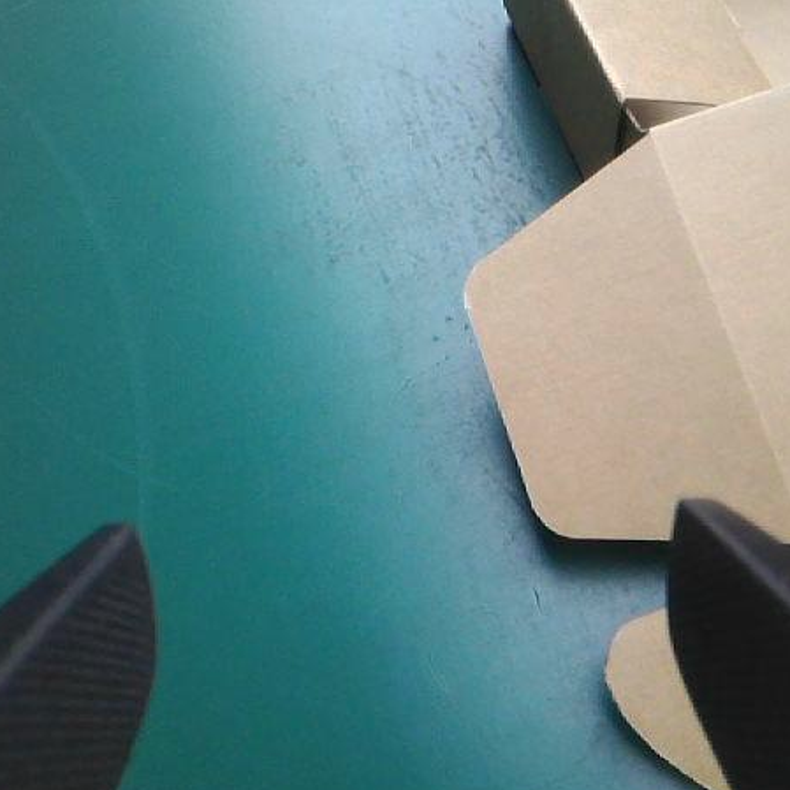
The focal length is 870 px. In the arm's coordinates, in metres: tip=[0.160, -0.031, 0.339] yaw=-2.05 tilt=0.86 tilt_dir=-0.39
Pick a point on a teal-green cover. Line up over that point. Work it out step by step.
Teal-green cover: pixel (192, 354)
Where the gripper would land: (479, 738)
Gap right in the picture ≈ -0.143 m
Gap up in the picture ≈ 0.196 m
Picture right, in the arm's axes = (cos(yaw), sin(yaw)) = (cos(-2.05), sin(-2.05)) = (-0.461, -0.887)
Picture up, in the arm's axes = (-sin(yaw), cos(yaw)) = (0.887, -0.461)
Move = gap right · picture right + gap up · picture up = -0.143 · (-0.461, -0.887) + 0.196 · (0.887, -0.461) = (0.240, 0.036) m
Target = tip + move = (0.160, -0.031) + (0.240, 0.036) = (0.400, 0.005) m
Length of the move = √(0.240² + 0.036²) = 0.243 m
Lined up before the move (within 0.02 m)? 0.243 ≥ 0.02, so no
